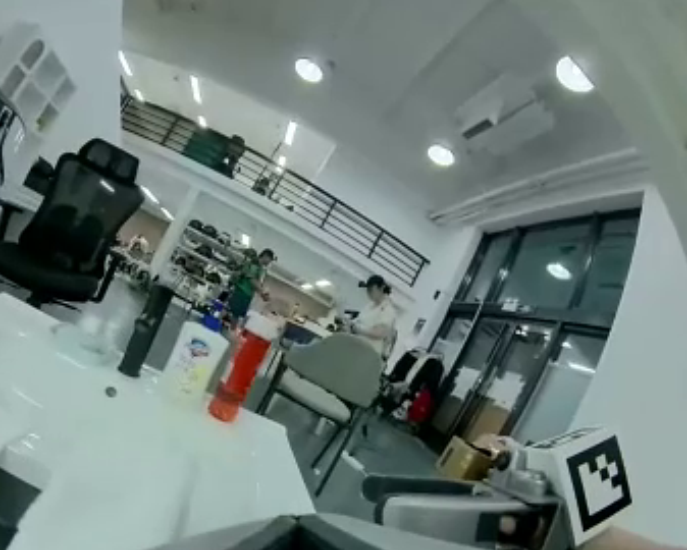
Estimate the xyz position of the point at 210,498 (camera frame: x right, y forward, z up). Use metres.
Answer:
(-0.146, 0.263, -0.247)

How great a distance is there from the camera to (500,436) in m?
3.261

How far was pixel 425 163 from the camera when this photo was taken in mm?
6706

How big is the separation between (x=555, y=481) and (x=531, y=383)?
14.863 ft

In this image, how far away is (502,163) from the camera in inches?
232.42

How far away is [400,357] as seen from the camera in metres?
5.898

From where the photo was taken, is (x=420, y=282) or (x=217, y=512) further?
(x=420, y=282)

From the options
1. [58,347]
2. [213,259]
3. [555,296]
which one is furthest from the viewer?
[213,259]

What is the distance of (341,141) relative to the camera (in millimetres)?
6803

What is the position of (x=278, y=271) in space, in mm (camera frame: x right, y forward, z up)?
(-1355, 6470, 92)

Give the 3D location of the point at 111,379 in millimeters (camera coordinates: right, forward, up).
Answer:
(-402, 418, -163)

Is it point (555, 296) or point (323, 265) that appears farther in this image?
point (323, 265)

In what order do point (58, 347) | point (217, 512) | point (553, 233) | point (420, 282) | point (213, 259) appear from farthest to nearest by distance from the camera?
point (420, 282)
point (213, 259)
point (553, 233)
point (58, 347)
point (217, 512)

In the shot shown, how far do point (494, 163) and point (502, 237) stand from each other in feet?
4.704

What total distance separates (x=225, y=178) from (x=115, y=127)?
8.124 feet

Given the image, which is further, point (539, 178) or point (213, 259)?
point (213, 259)

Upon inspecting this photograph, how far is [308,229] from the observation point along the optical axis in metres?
6.467

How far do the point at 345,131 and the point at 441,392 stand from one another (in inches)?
215.69

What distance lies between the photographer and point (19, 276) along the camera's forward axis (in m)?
0.865

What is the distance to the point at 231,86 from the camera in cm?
590.1

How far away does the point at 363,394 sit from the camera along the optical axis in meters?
1.353

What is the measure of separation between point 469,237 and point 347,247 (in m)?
2.554

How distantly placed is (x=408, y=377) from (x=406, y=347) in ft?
3.632
